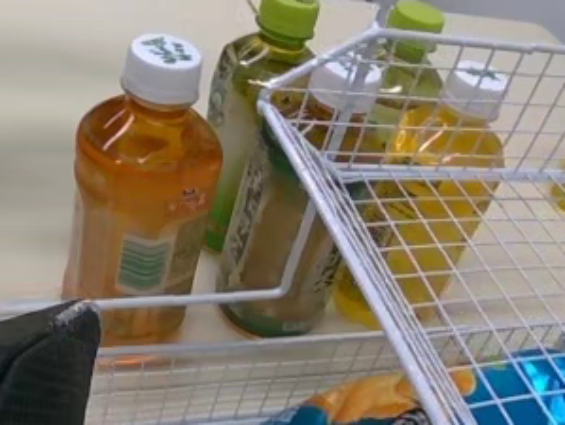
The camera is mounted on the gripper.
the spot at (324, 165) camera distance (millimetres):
248
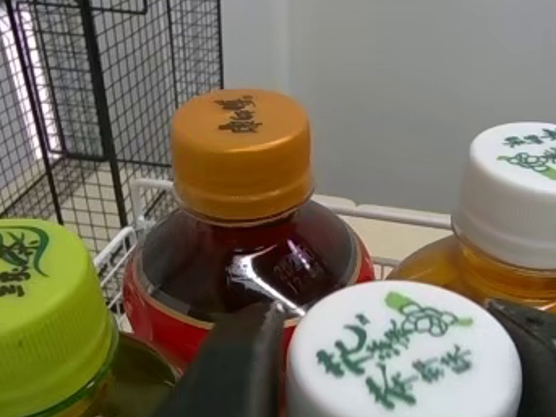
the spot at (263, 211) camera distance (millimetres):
144
